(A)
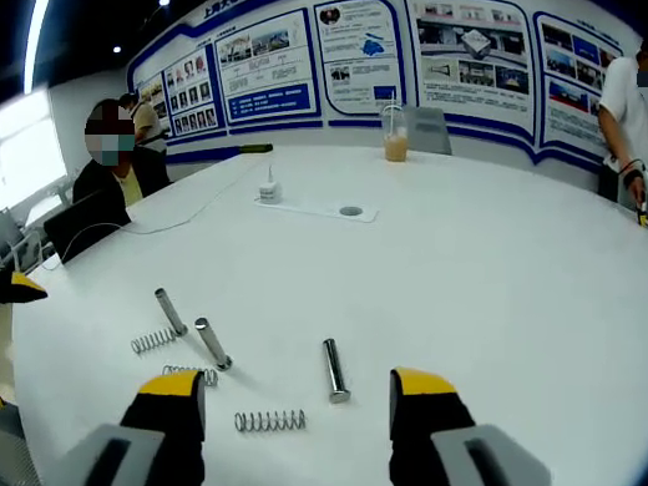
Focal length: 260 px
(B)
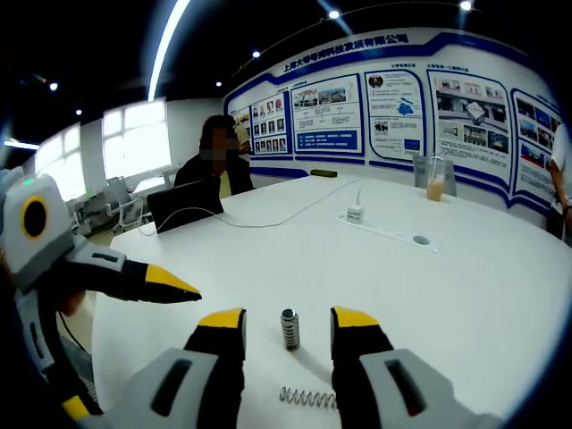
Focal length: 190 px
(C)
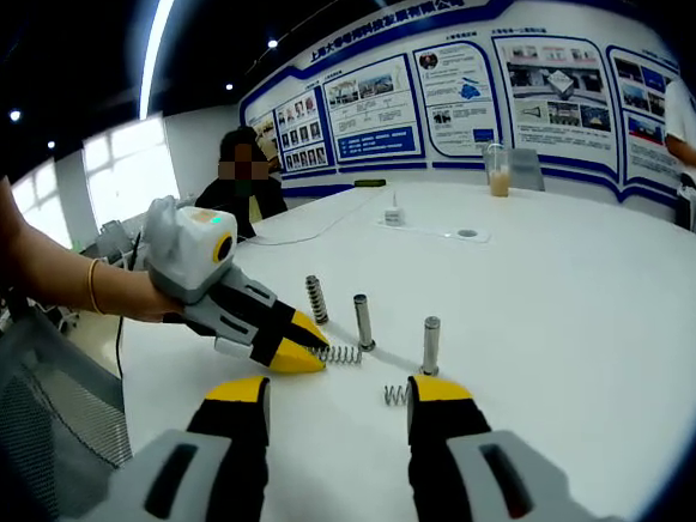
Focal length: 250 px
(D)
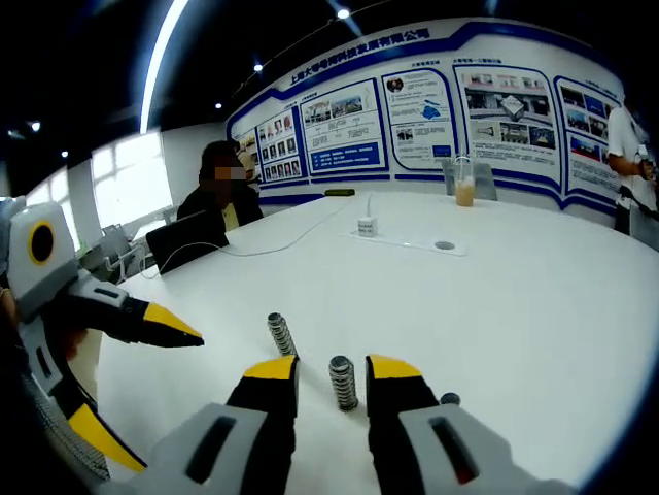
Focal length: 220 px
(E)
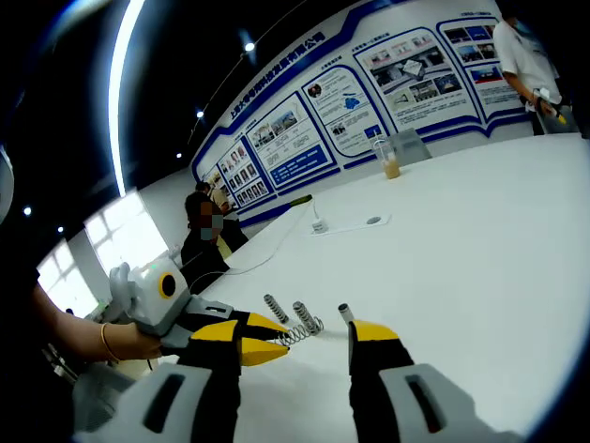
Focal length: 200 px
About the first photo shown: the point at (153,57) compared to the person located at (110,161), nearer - The person located at (110,161).
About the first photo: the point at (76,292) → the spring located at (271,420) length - 42 centimetres.
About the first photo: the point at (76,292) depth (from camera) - 30 centimetres.
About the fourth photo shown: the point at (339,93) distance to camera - 204 centimetres.
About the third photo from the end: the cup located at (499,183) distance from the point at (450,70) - 169 centimetres.
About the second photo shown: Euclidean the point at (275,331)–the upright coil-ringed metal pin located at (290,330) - 5 centimetres.
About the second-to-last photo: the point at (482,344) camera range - 16 centimetres.
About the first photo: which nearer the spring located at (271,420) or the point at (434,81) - The spring located at (271,420).
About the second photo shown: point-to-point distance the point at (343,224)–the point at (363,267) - 17 centimetres.
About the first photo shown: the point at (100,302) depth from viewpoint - 28 centimetres.
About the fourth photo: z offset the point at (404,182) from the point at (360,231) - 164 centimetres.
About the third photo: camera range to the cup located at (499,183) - 67 centimetres.
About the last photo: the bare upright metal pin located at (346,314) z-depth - 19 centimetres.
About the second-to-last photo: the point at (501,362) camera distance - 13 centimetres.
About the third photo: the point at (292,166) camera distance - 364 centimetres.
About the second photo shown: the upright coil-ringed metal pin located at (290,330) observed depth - 15 centimetres.
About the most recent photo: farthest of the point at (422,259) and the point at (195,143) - The point at (195,143).
